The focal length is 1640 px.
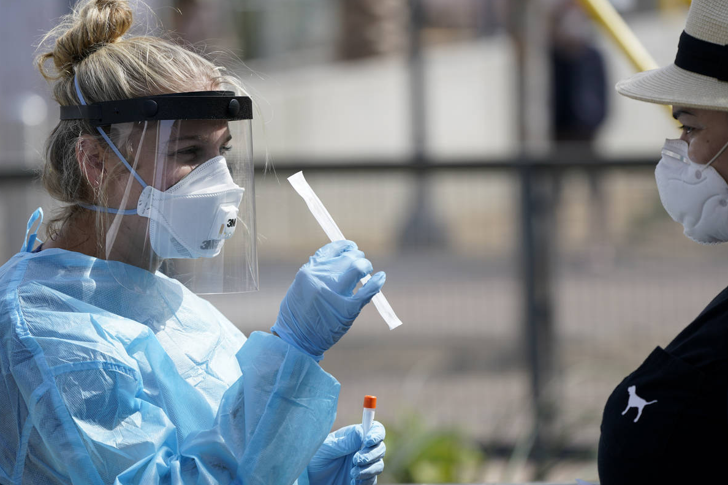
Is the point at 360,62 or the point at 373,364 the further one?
the point at 360,62

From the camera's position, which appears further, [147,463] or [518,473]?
[518,473]

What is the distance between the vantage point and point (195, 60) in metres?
4.13

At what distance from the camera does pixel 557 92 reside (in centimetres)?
1273

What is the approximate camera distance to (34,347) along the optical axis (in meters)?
3.45

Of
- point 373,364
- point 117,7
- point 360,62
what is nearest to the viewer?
point 117,7

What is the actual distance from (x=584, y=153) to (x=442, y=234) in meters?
1.00

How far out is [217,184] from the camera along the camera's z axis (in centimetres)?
393

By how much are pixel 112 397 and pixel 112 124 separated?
745mm

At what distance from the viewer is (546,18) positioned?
1551 centimetres

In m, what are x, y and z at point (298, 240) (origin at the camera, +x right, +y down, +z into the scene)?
(-0.38, -0.01, 9.57)

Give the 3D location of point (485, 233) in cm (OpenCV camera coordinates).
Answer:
(72, -6, 972)

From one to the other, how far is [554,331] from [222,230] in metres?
5.55

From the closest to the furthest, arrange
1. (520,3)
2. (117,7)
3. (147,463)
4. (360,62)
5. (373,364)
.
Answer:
1. (147,463)
2. (117,7)
3. (373,364)
4. (520,3)
5. (360,62)

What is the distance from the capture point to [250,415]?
3420mm

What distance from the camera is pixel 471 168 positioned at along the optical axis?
936 cm

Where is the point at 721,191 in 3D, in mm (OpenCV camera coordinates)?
(775, -111, 3564)

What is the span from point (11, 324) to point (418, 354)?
6.38 meters

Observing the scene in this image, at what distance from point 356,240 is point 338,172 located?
0.53 metres

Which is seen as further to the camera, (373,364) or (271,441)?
(373,364)

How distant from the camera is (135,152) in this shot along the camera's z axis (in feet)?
12.7

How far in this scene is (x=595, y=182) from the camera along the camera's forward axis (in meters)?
9.24

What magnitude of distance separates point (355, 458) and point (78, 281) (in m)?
0.81
